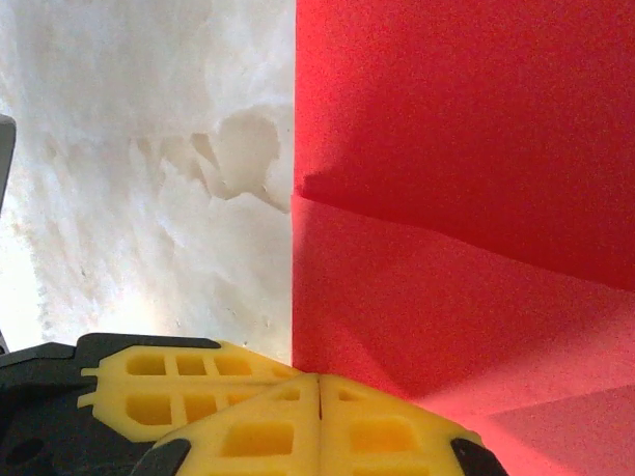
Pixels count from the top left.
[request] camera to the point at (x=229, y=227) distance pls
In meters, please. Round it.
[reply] ~0.13 meters
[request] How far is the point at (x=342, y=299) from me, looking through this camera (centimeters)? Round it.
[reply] ~11 centimeters
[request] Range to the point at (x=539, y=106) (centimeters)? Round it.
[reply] ~7 centimeters
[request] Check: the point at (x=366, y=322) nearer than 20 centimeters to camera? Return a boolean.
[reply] true
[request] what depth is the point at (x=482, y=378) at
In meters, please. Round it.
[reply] ~0.09 meters
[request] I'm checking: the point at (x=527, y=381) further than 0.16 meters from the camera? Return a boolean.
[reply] false
